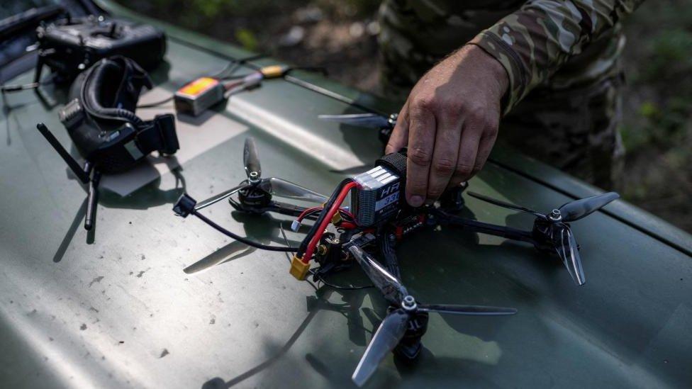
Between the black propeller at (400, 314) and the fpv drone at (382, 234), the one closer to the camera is the black propeller.
